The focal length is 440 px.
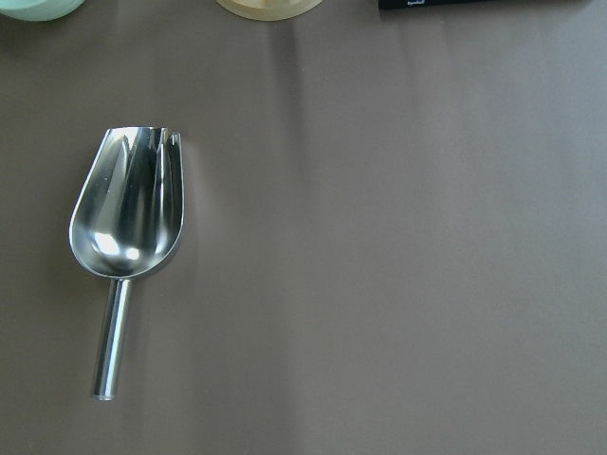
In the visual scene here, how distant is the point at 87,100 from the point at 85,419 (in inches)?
11.73

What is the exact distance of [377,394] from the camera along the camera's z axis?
37.8cm

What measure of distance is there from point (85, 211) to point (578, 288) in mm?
430

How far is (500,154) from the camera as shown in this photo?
39.2 centimetres

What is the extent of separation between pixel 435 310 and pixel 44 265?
36.2 centimetres

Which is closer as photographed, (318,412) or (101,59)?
(318,412)

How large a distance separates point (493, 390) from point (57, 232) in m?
0.418

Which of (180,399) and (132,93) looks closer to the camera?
(180,399)

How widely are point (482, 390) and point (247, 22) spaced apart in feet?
1.303

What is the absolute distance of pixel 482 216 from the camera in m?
0.387

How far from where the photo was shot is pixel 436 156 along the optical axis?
396 millimetres

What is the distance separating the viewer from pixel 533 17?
40.3 centimetres

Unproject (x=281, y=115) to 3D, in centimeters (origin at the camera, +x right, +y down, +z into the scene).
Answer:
(-2.2, -10.4, 41.1)

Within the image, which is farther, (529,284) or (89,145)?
(89,145)

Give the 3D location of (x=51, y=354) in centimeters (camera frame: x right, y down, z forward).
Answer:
(-23.2, 11.8, 40.1)

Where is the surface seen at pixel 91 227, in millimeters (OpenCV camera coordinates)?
(-185, 1, 380)

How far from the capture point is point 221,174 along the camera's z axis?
1.345 ft

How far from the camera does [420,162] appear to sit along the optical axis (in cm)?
39.6

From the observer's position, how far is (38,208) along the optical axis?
0.418 m

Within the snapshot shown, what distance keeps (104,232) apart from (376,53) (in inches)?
11.60

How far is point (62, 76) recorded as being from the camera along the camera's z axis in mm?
430
